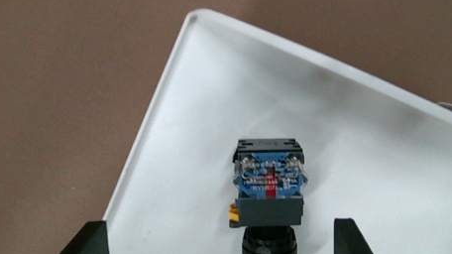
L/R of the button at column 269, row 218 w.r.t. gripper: right
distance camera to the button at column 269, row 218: 200 millimetres
